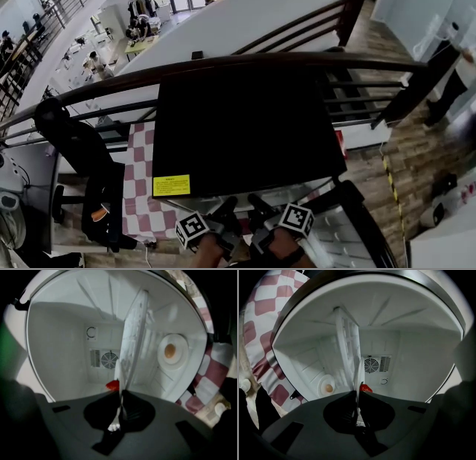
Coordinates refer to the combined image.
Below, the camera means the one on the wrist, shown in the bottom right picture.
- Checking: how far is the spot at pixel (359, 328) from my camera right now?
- 18.7 cm
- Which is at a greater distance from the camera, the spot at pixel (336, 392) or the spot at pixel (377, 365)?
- the spot at pixel (336, 392)
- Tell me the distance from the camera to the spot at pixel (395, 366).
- 25.0 cm
